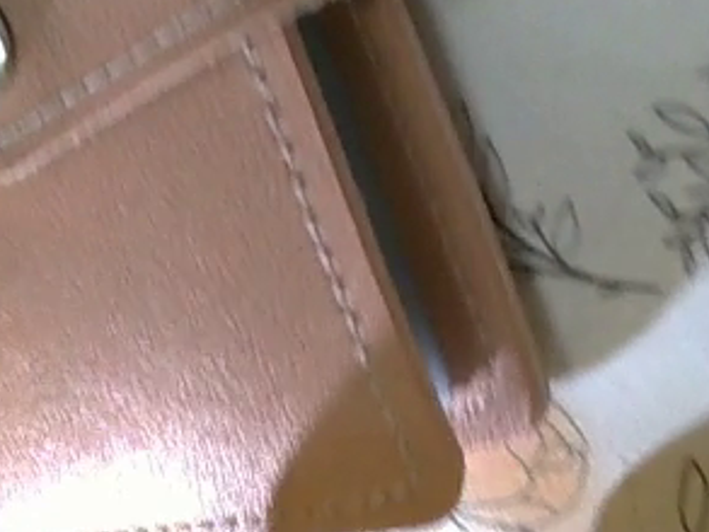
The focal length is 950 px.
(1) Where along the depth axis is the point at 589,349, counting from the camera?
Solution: Depth: 8.5 cm.
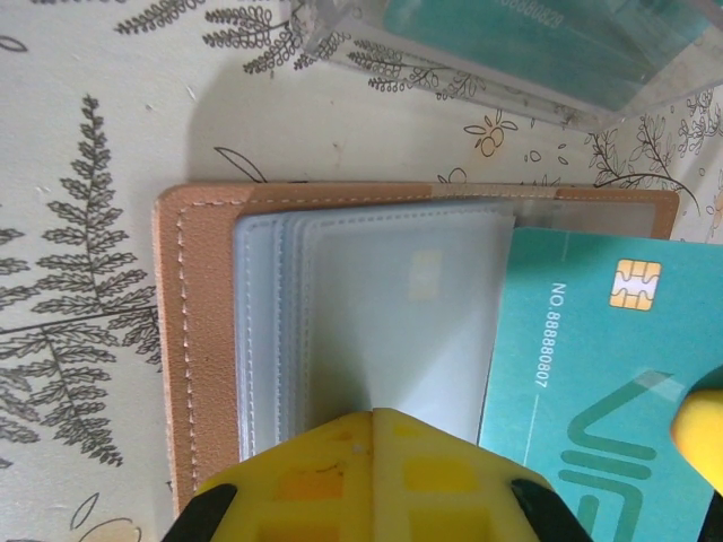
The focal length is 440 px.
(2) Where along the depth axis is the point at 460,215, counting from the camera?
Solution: Depth: 9.3 cm.
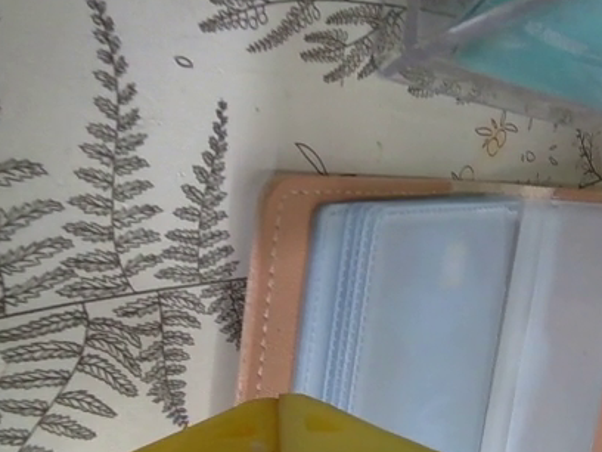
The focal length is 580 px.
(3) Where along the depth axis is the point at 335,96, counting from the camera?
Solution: Depth: 11.7 cm.
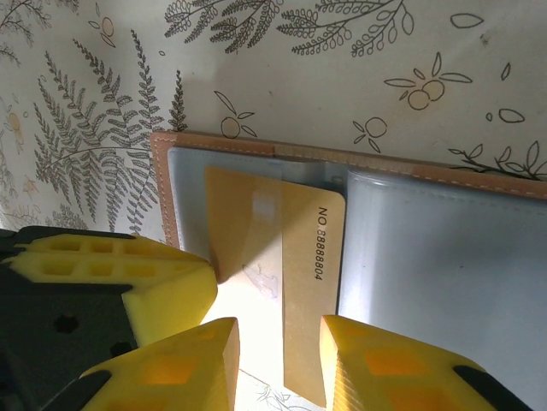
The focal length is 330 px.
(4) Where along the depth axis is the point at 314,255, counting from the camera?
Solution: Depth: 10.7 cm.
